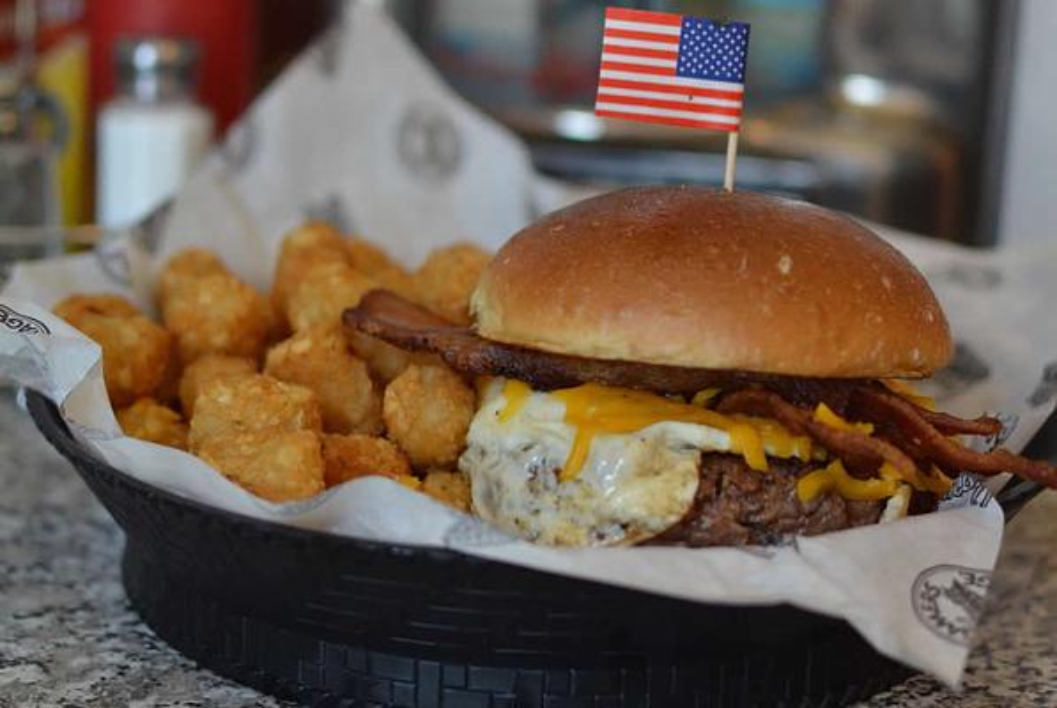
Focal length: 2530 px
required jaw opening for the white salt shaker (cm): 4.7
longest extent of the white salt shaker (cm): 7.9
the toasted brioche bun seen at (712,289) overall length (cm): 11.4
